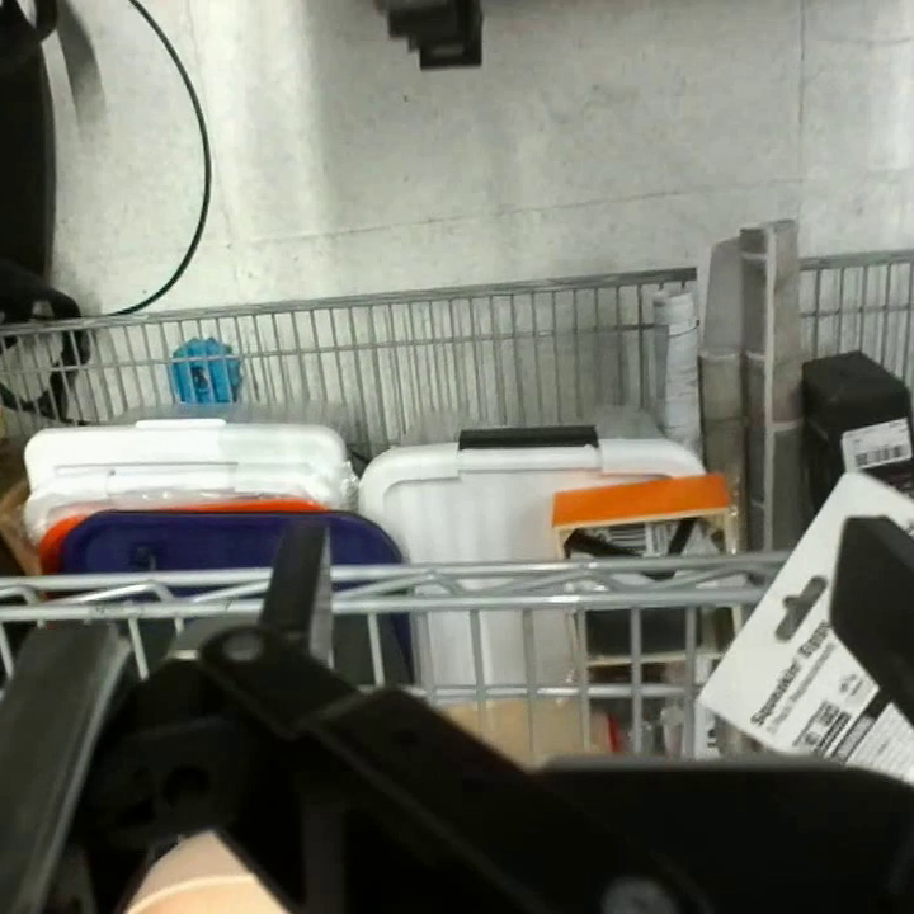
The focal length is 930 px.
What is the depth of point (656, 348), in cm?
88.7
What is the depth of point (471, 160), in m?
0.971
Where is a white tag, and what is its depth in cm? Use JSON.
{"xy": [875, 446], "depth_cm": 77.5}
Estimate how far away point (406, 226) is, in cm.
100.3
